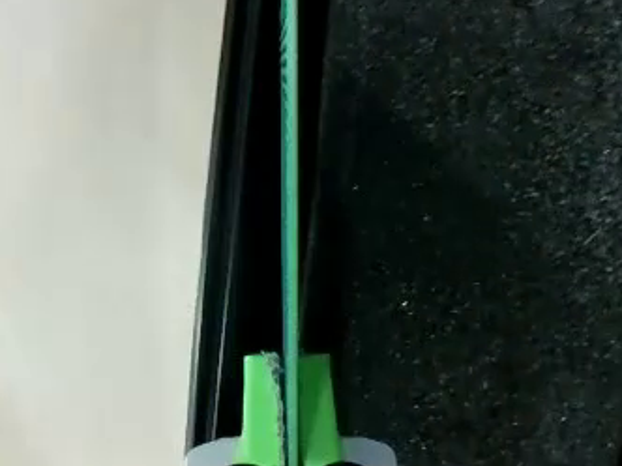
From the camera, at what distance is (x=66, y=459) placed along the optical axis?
350 mm

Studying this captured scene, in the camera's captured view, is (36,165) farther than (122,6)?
Yes

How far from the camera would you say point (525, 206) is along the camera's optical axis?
140 mm

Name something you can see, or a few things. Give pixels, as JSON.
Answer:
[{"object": "PCB", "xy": [289, 218]}]

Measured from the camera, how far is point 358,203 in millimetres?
174

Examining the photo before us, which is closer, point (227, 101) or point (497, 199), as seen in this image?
point (497, 199)

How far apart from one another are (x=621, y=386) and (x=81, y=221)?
0.26 meters

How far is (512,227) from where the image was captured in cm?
14.2

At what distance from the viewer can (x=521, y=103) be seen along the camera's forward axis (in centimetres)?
13.8

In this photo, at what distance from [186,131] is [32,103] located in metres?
0.16

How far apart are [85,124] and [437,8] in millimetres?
206

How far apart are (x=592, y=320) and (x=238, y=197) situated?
0.317ft

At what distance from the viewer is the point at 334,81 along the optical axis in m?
0.18

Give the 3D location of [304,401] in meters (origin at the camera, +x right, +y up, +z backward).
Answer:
(-0.001, -0.038, -0.147)

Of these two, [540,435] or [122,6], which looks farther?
[122,6]

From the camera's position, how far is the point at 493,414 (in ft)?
0.48

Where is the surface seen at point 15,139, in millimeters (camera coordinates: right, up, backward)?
(-177, 56, -374)

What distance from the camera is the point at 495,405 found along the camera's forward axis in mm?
146
